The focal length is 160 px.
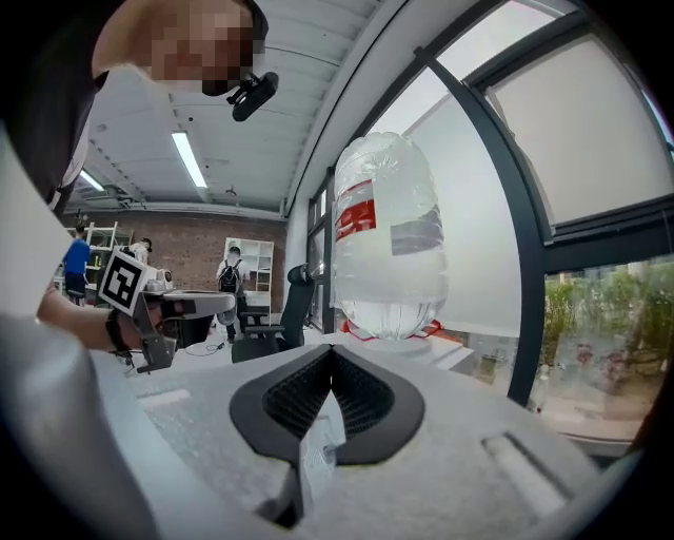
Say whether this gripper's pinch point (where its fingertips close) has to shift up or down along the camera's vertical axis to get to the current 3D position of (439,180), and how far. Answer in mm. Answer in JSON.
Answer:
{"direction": "up", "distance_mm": 495}

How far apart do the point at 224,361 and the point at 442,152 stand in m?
2.722

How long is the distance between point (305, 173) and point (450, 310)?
2.380 metres

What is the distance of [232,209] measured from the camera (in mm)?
2889

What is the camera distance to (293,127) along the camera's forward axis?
5.089 feet

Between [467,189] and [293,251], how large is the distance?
2.475 m

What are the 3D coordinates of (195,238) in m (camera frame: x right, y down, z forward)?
(-3.069, -0.626, 2.801)

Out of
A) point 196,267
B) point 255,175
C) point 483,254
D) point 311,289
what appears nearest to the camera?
point 483,254

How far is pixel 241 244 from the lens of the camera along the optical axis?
3061 millimetres

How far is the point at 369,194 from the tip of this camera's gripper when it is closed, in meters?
0.250

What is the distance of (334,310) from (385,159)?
164.2cm

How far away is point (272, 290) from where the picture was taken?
334.1cm

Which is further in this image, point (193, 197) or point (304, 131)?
point (193, 197)

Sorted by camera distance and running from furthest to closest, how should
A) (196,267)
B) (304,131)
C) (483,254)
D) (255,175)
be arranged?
(196,267) > (255,175) > (304,131) > (483,254)

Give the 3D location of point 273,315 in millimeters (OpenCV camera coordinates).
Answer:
(-1365, 1066, 3292)

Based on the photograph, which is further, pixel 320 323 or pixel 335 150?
pixel 320 323

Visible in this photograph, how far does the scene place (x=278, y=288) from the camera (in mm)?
3396

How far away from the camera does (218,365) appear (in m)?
1.396

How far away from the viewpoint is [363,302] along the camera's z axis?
0.265 metres

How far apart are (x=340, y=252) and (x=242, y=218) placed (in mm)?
3807

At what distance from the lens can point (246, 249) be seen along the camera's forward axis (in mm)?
3093

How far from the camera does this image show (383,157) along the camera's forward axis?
0.264m

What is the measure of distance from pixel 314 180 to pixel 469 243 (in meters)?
2.307

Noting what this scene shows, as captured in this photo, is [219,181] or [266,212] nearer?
[219,181]

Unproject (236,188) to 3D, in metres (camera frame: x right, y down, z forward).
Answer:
(-1.968, -1.575, 2.680)

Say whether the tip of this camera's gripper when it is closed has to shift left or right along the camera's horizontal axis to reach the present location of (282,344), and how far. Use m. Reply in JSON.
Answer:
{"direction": "left", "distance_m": 0.450}

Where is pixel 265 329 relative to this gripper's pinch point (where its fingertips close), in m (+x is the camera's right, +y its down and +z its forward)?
(-0.401, 0.312, 0.750)
